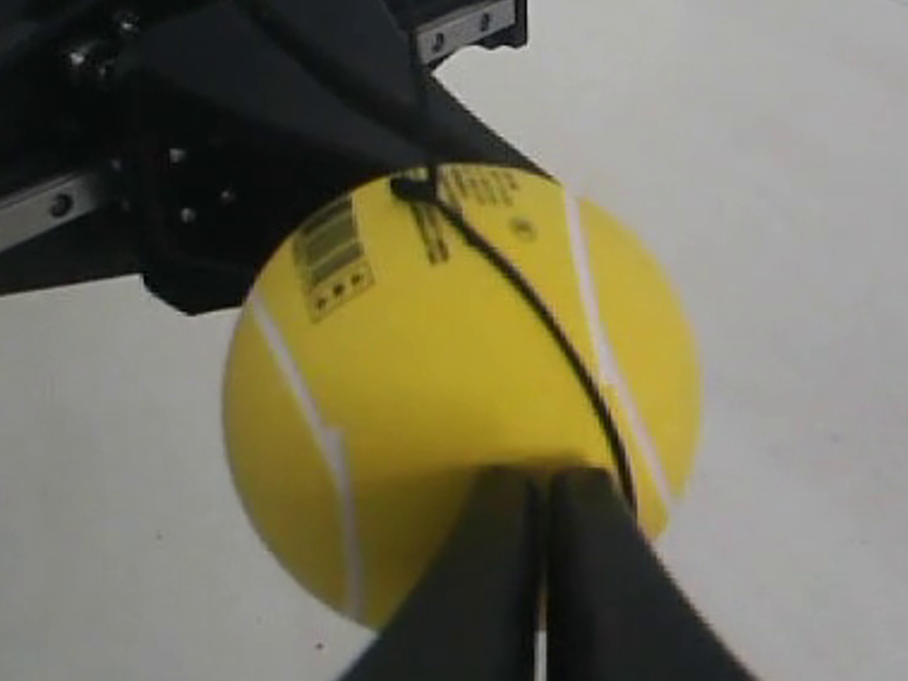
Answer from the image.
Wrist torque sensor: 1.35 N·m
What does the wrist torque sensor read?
1.35 N·m
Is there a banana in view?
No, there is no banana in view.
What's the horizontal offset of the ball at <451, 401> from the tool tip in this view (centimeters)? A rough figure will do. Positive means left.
+1
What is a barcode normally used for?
Scanning to identify a product
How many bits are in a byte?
Eight
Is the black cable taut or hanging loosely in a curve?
Loosely curved
